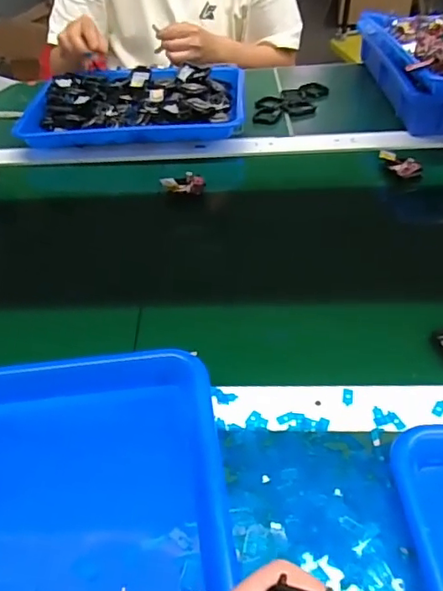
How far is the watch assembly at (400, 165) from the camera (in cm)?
64.8
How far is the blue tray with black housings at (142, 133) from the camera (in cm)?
78.1
